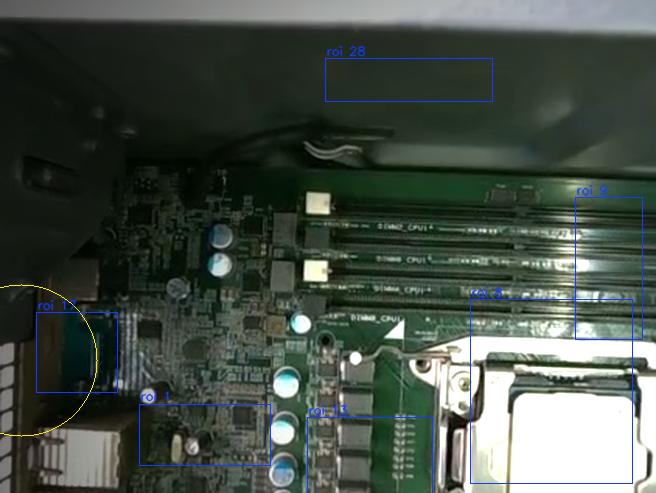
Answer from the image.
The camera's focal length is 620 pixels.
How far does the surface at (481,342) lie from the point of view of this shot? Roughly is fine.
roughly 20 cm
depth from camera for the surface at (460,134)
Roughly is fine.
roughly 17 cm
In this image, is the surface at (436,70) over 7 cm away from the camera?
yes
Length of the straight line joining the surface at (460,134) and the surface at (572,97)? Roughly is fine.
roughly 4 cm
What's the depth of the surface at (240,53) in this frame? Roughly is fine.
roughly 11 cm
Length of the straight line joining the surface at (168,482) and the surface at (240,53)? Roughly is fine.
roughly 15 cm
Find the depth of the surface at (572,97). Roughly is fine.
roughly 13 cm
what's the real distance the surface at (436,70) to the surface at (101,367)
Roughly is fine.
roughly 14 cm
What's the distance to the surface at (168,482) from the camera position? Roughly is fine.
roughly 20 cm
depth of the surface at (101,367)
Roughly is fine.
roughly 20 cm
